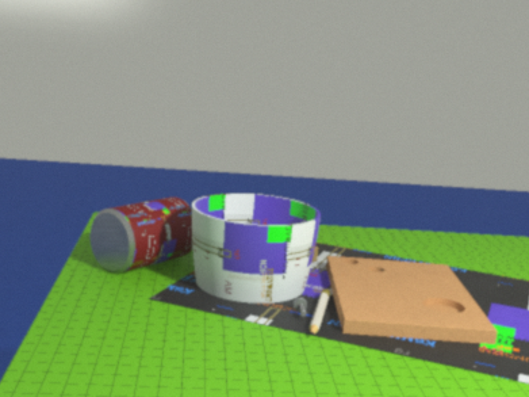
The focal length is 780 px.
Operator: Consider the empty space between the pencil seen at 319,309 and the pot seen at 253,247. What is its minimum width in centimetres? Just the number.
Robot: 2.0
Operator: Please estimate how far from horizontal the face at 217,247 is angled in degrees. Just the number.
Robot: 84
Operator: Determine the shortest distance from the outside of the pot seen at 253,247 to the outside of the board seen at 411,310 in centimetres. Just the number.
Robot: 2.9
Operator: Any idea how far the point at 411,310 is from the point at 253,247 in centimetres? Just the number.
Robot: 17.5
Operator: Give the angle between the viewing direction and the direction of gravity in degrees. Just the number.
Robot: 77
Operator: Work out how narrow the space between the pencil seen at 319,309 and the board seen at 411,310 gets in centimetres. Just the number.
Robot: 0.5
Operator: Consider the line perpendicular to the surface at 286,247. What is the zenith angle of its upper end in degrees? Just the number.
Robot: 85
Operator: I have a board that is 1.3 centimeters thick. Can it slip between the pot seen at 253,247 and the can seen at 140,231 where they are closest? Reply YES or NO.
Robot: YES.
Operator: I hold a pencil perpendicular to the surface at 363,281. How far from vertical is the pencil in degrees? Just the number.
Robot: 0
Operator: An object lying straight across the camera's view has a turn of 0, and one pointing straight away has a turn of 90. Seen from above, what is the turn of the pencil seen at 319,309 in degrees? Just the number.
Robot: 80
